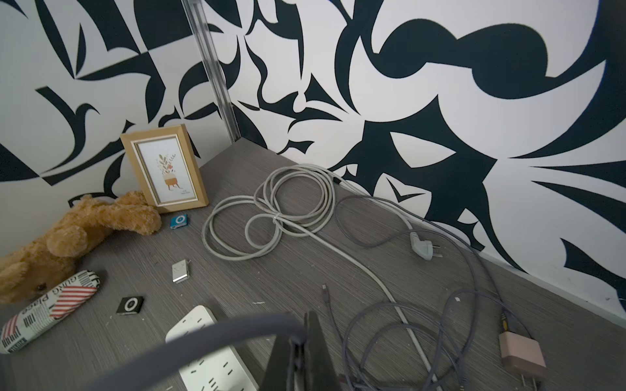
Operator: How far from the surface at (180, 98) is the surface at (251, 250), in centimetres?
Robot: 47
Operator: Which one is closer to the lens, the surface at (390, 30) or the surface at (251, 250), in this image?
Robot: surface at (390, 30)
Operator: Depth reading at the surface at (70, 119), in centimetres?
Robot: 47
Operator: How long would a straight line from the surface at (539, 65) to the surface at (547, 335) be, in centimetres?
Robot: 37
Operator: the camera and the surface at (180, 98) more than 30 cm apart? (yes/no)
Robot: yes
